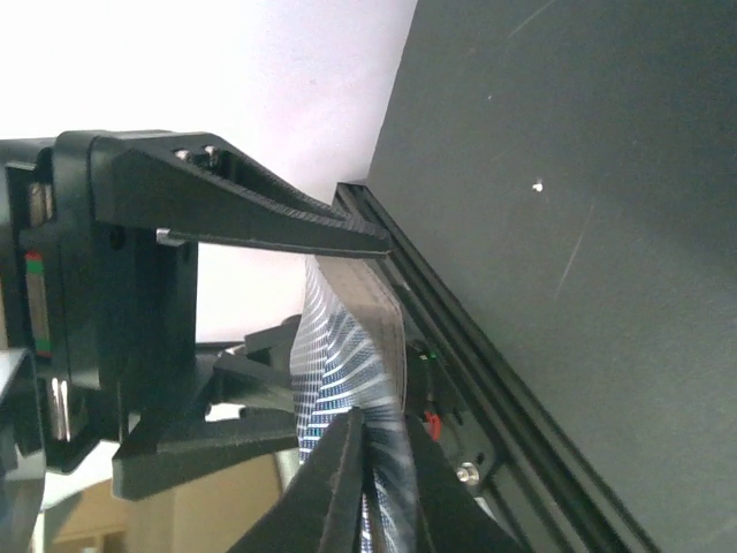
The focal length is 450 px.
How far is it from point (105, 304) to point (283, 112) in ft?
1.482

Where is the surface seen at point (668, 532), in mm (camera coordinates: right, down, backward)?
(143, 120, -209)

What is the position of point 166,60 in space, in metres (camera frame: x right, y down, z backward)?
(-0.202, -0.222, -0.456)

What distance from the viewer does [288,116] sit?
0.533 meters

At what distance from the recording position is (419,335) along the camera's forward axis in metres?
0.399

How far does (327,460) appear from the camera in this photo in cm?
6.9

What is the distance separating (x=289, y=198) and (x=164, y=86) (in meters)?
0.409

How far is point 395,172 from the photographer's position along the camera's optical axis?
1.529 feet

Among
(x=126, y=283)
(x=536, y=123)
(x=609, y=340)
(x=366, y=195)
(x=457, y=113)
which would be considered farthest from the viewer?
(x=366, y=195)

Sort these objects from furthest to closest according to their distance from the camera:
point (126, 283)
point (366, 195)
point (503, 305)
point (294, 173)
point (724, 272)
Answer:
point (294, 173) > point (366, 195) > point (503, 305) > point (724, 272) > point (126, 283)

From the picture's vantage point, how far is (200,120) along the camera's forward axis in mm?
502

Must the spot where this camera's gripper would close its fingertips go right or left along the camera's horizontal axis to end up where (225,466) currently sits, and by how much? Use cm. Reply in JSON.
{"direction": "left", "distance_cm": 4.8}

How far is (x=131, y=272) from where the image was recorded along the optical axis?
0.134 metres

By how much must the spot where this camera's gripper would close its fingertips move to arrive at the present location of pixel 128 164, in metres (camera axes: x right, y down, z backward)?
(-0.060, -0.061, -0.014)

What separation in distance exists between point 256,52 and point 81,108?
18.9 cm

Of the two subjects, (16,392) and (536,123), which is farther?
(536,123)

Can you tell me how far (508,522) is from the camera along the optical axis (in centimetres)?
30.3

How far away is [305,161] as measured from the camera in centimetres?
57.4

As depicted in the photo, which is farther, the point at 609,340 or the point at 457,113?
the point at 457,113

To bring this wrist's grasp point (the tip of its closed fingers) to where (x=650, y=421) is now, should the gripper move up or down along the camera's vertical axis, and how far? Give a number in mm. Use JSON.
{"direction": "down", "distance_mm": 37}

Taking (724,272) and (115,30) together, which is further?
(115,30)

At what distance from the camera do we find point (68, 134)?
0.364ft

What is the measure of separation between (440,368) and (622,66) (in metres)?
0.234

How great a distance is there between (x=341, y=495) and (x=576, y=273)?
238mm

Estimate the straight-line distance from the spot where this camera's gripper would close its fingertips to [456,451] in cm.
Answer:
27.5

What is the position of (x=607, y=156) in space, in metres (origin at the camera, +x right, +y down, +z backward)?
(0.133, -0.066, -0.244)

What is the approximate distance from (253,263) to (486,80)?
416mm
